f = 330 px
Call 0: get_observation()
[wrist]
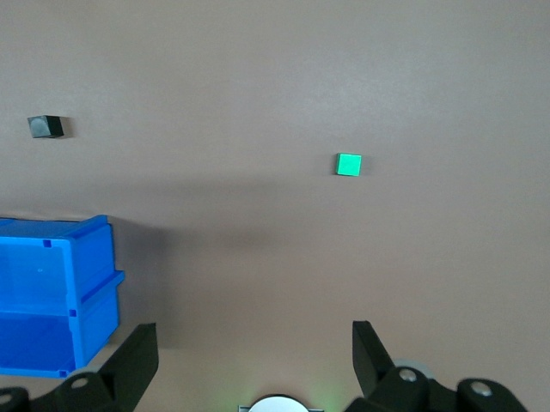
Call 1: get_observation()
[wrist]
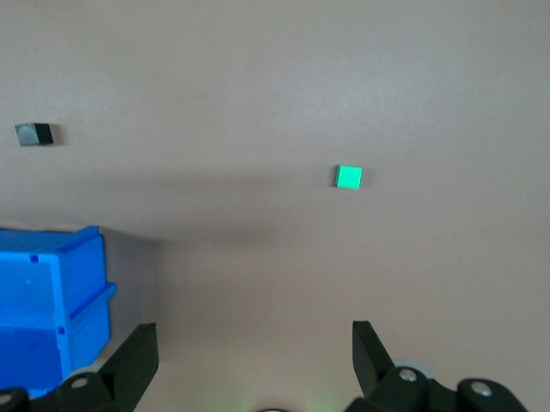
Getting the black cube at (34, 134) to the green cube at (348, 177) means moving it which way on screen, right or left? Right.
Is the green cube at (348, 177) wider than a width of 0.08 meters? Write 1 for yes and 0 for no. 0
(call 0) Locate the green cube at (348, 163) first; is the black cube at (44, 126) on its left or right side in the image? Left.
